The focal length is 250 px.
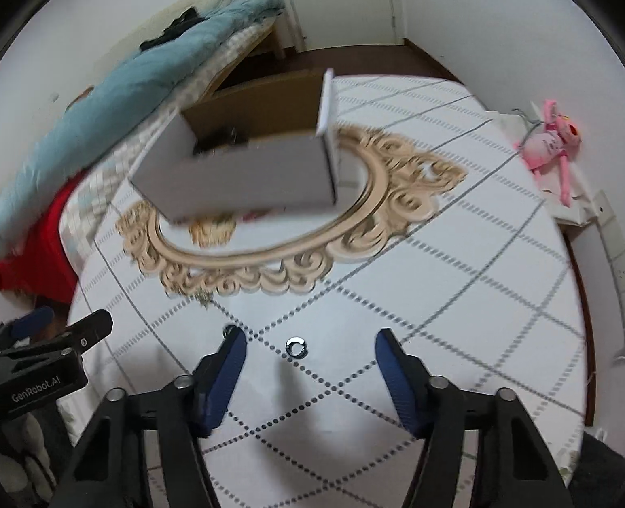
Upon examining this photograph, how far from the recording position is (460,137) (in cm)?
21.7

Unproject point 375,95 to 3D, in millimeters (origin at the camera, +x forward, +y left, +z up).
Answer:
(279, -84, 214)

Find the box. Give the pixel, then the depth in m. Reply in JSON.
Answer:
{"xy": [248, 179], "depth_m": 0.179}

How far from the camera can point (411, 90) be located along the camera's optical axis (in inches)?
10.87

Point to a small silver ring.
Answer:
(296, 346)

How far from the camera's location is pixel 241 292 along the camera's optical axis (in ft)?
0.586

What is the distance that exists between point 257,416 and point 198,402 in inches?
3.65

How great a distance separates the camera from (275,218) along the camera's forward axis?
205 mm

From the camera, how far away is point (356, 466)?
0.108 m

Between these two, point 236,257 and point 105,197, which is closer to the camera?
point 236,257

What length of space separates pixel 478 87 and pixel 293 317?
1.322 m

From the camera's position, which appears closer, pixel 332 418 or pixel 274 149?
pixel 332 418

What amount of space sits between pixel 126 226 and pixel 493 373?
1.299 ft

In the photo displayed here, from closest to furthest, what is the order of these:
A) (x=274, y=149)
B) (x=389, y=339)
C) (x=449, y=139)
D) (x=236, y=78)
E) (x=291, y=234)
(x=389, y=339), (x=274, y=149), (x=291, y=234), (x=449, y=139), (x=236, y=78)

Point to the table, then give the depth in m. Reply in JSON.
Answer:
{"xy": [474, 277], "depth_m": 0.149}

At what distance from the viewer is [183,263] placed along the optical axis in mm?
203

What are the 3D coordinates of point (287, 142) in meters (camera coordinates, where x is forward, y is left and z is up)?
(0.145, 0.015, 0.070)

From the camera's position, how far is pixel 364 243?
0.585 feet

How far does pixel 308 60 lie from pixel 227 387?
2051 mm

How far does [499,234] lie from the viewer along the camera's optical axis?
0.159m
